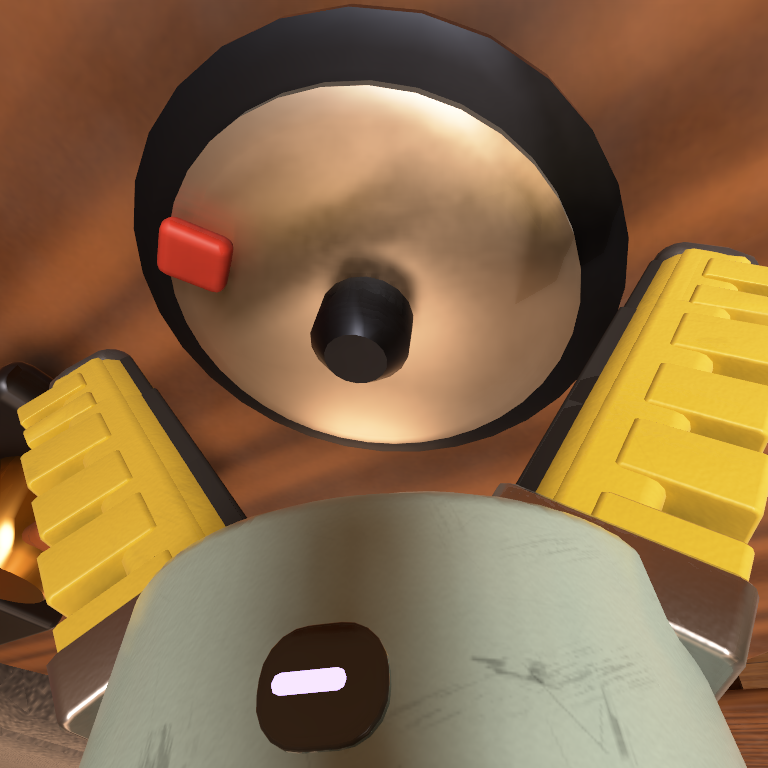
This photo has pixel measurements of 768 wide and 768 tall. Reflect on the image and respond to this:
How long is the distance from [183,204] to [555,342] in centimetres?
10.2

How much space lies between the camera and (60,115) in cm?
14.6

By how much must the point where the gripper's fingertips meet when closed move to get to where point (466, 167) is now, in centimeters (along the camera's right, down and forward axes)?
(1.7, -3.9, -1.1)

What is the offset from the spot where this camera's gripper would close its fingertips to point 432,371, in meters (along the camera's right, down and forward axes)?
(0.014, 0.004, 0.030)

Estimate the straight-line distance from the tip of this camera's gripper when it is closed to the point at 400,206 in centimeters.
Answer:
3.4

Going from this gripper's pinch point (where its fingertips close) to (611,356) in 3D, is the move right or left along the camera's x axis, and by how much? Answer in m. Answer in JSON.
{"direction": "right", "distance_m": 0.037}

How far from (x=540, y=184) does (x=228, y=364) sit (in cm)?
10.3

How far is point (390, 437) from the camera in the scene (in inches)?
6.76

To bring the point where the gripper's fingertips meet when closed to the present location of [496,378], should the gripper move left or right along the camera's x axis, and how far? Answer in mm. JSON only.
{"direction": "right", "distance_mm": 32}

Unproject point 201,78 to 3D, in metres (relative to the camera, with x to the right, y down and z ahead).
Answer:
(-0.040, -0.066, 0.108)

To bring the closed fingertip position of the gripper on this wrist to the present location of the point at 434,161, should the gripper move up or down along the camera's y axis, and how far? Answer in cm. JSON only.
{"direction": "up", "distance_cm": 4.0}

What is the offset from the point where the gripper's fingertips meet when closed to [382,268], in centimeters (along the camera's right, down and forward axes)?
(-0.1, -2.2, 0.8)

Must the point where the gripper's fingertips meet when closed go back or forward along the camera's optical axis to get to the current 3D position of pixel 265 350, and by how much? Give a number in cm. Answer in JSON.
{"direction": "forward", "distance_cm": 3.3}

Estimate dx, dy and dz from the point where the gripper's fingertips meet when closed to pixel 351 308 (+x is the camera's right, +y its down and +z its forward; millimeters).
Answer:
(-8, -11, 2)

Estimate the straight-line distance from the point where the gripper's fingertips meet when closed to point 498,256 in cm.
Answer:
3.6

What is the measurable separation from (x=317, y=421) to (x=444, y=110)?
10.3 cm

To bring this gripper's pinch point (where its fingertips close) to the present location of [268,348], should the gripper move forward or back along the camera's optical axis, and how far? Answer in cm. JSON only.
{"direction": "forward", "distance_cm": 3.2}

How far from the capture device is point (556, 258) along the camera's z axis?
11.9 cm

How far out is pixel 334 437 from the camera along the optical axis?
185 millimetres

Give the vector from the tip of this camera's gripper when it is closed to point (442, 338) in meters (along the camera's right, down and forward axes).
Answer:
(0.016, -0.005, 0.021)
